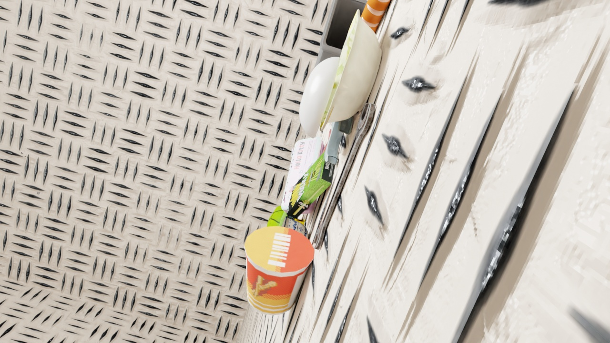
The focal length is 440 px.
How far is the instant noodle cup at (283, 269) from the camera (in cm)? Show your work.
Edges: (278, 226), (278, 314)
True size ≈ 16.3 cm
Apparent size = 314 − 226 = 88 px
Distance = focal length × true size / apparent size = 440 × 16.3 / 88 = 81.5 cm
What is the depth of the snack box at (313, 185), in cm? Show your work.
Edges: (332, 164), (287, 215)
True size ≈ 14.3 cm
Apparent size = √((332 − 287)² + (215 − 164)²) = 68 px
Distance = focal length × true size / apparent size = 440 × 14.3 / 68 = 92.5 cm
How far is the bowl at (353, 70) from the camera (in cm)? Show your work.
Edges: (358, 11), (330, 122)
True size ≈ 19.7 cm
Apparent size = √((358 − 330)² + (122 − 11)²) = 114 px
Distance = focal length × true size / apparent size = 440 × 19.7 / 114 = 76.0 cm
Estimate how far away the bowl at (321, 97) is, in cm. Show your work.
Edges: (331, 57), (307, 136)
True size ≈ 14.8 cm
Apparent size = √((331 − 307)² + (136 − 57)²) = 83 px
Distance = focal length × true size / apparent size = 440 × 14.8 / 83 = 78.5 cm
